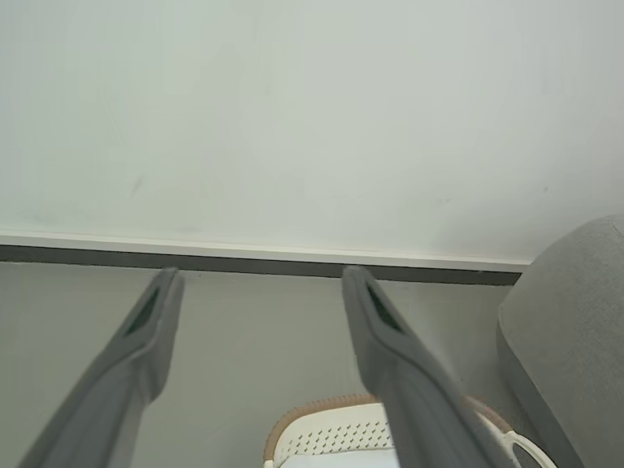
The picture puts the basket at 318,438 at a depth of 47.9 cm.
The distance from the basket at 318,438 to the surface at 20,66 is 65.8 cm.
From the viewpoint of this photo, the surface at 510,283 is 97.7 cm away.
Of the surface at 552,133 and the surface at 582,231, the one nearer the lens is the surface at 582,231.
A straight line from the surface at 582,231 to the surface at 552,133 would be 24.2 cm long.
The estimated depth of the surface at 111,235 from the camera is 71.5 cm.
